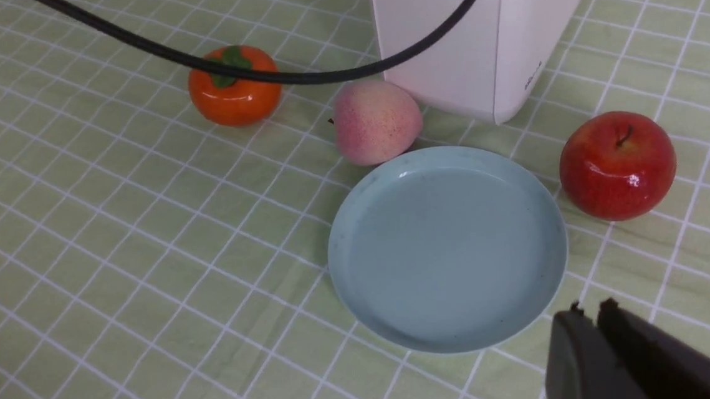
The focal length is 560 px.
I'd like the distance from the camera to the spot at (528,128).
~51.2 centimeters.
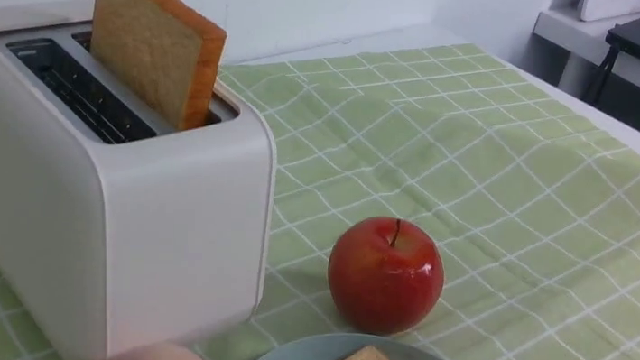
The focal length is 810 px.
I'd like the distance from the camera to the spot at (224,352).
~51.7 centimeters.
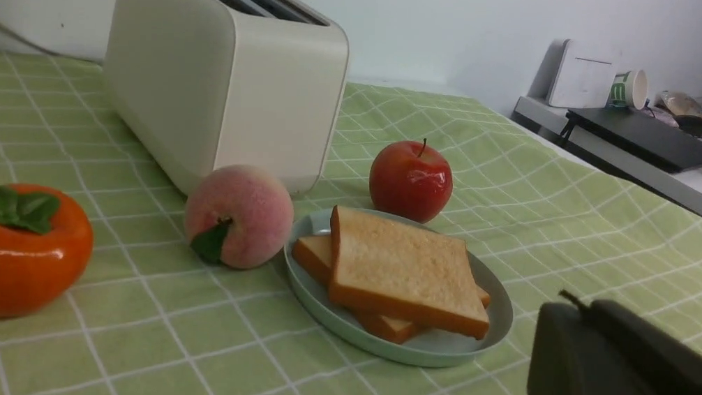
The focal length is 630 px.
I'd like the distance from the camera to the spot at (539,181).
~80.4 centimeters.
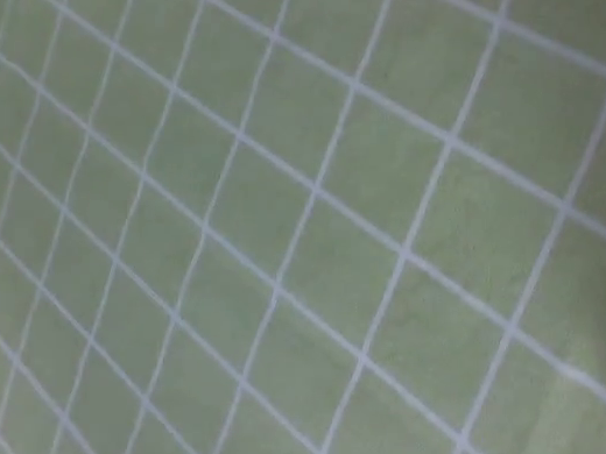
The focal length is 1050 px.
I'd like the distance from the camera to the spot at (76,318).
~49.1 centimeters.
